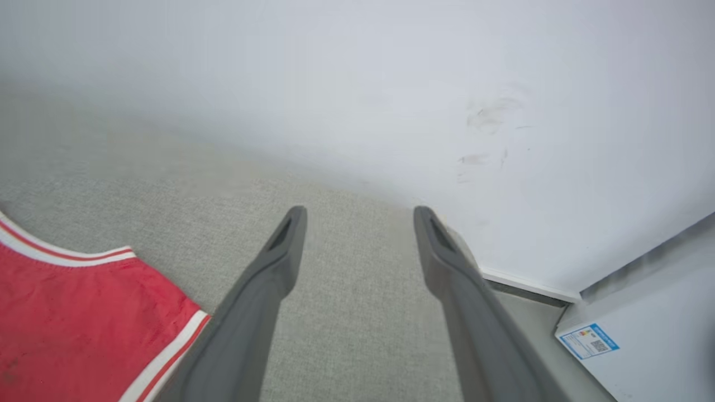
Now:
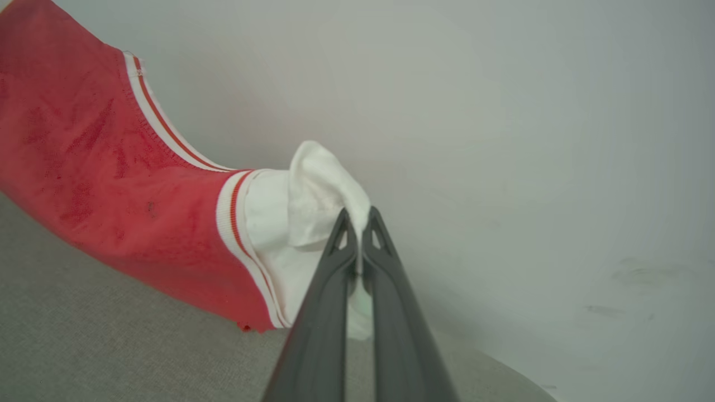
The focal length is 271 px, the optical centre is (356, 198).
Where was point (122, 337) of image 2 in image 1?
[77, 183]
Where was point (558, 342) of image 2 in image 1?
[471, 214]
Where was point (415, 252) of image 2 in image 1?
[339, 152]
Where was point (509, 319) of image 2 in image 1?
[428, 202]
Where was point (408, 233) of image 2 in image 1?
[329, 134]
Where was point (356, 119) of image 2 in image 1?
[260, 28]
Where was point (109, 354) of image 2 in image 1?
[68, 192]
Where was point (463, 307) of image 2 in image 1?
[391, 199]
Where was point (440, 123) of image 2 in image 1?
[325, 19]
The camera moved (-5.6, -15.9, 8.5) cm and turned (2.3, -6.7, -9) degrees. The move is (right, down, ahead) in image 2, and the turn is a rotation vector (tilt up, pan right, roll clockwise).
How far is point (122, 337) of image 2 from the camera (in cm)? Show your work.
In image 1: (77, 183)
Lens distortion: too large to triangulate
Depth ≈ 21.0 cm
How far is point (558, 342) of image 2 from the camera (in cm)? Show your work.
In image 1: (471, 214)
Lens distortion: too large to triangulate
Depth ≈ 47.4 cm
